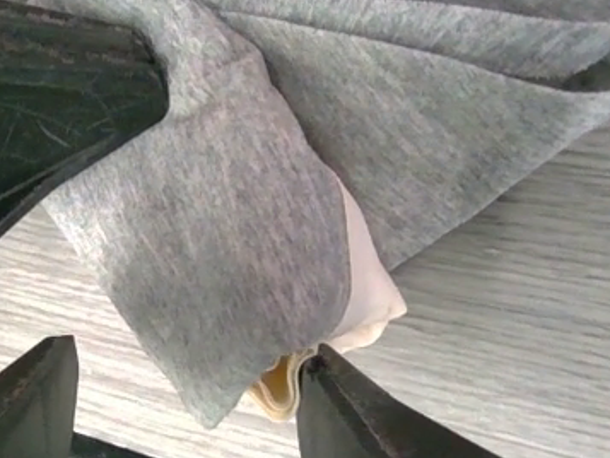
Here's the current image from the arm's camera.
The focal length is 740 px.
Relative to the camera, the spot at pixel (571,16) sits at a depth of 12.9cm.
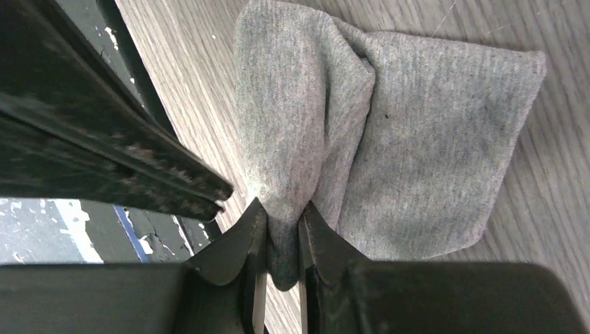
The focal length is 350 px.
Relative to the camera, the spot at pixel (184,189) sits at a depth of 8.7cm.
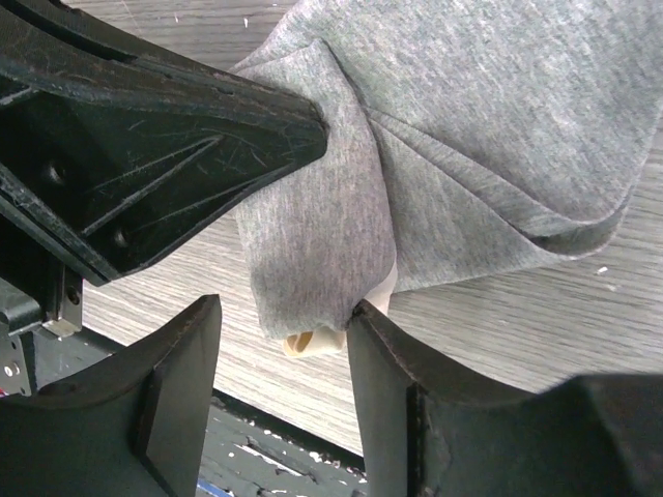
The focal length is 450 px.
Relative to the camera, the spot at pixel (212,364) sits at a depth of 13.1cm.
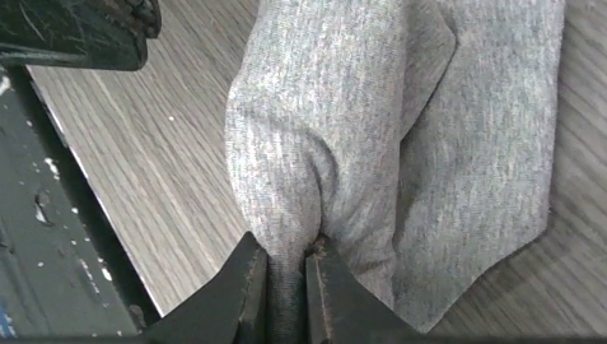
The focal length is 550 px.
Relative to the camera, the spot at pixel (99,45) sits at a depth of 11.6cm.
